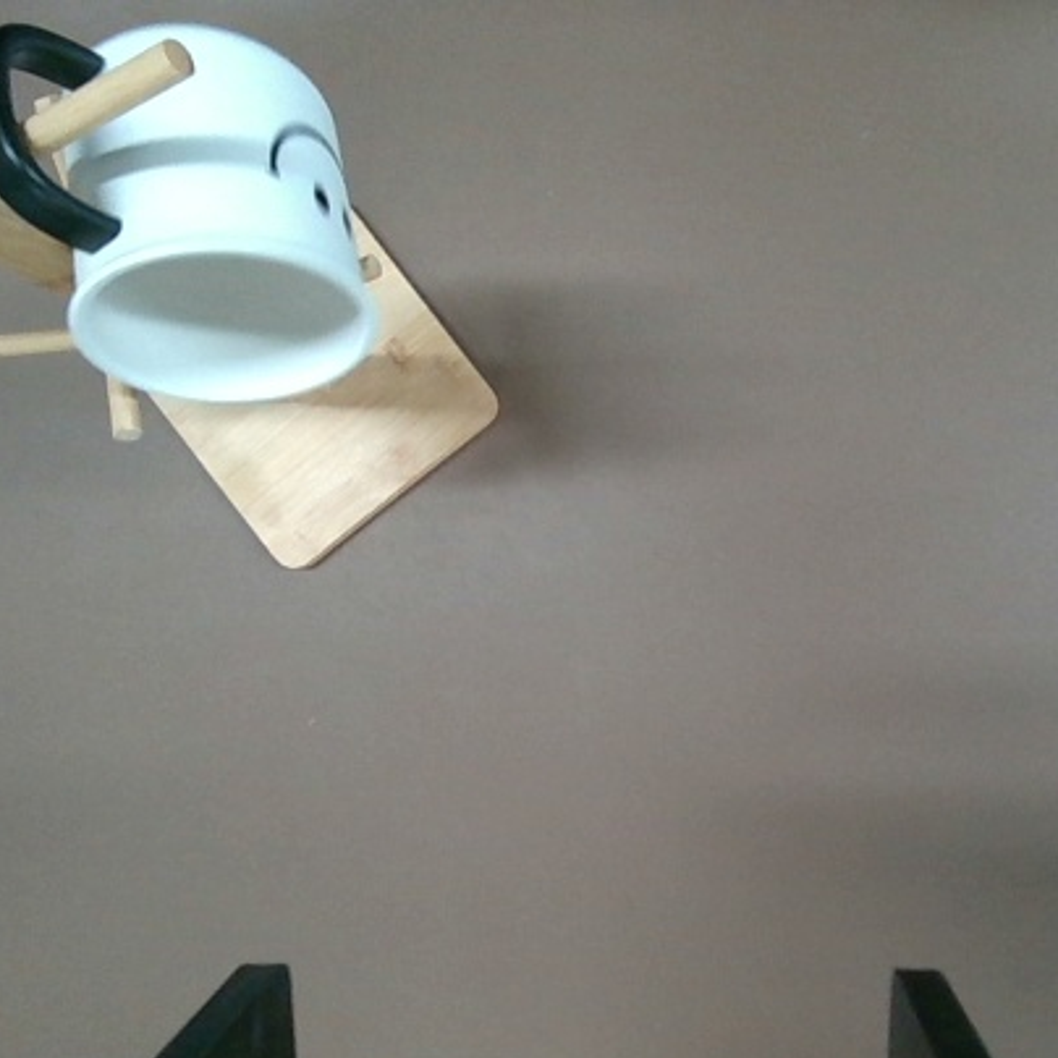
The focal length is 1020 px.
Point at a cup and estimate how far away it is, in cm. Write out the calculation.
Position in the image: (202, 216)
Edges: (49, 232), (341, 168)
Span in the image = √((341 − 49)² + (232 − 168)²) = 299 px
True span ≈ 9.1 cm
Distance = focal length × true span / span in the image = 1020 × 9.1 / 299 = 31.0 cm
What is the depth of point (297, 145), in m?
0.319
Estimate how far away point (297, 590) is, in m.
0.604
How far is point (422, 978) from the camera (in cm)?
61.3
